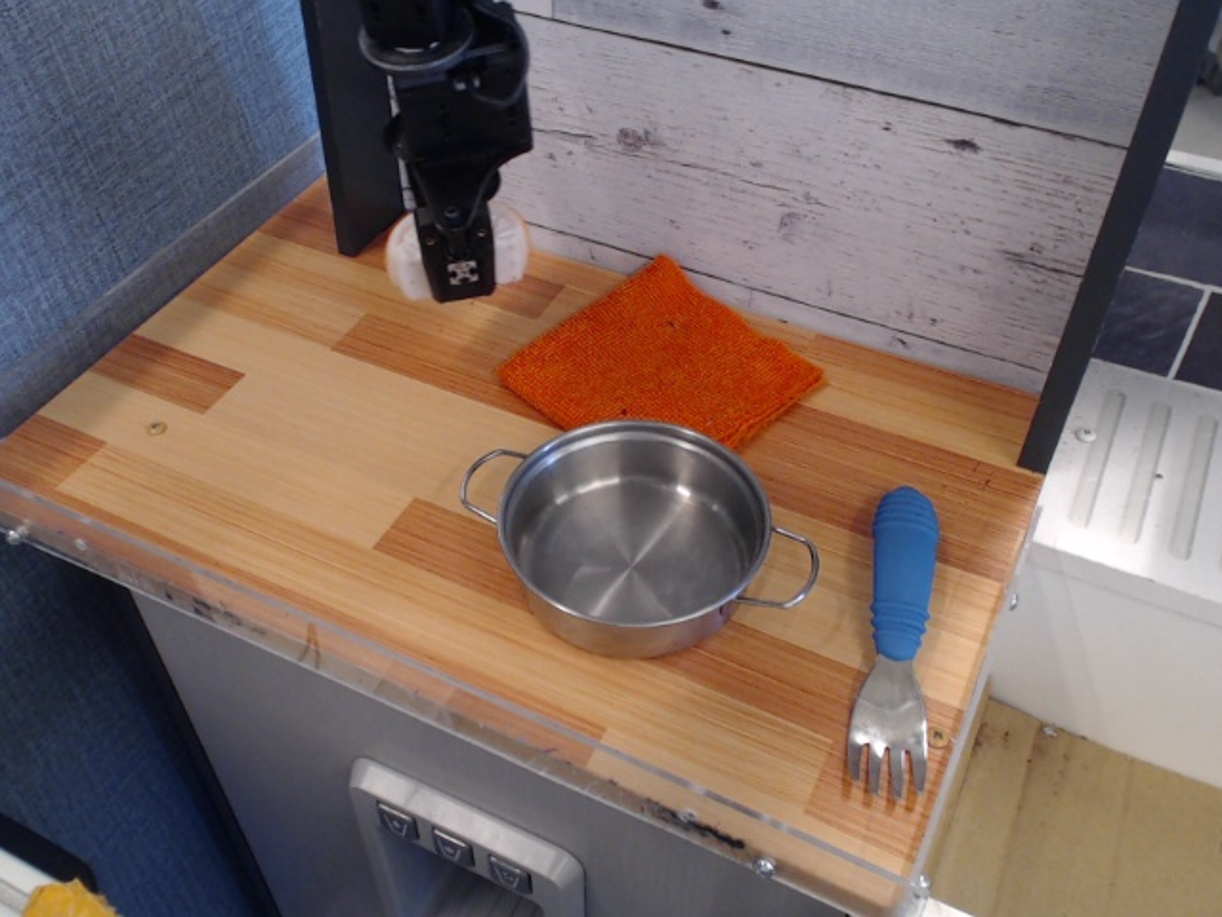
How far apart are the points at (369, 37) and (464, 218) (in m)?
0.069
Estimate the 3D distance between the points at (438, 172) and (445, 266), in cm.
4.3
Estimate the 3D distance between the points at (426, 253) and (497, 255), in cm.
2.8
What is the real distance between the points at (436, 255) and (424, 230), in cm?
1.3
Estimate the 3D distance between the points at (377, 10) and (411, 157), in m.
0.057
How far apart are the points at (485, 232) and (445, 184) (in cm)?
2.5
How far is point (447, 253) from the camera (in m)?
0.443
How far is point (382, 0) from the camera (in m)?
0.386
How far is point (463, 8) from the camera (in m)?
0.409
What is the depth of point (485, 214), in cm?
43.5
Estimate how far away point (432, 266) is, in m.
0.446
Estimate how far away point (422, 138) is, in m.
0.423
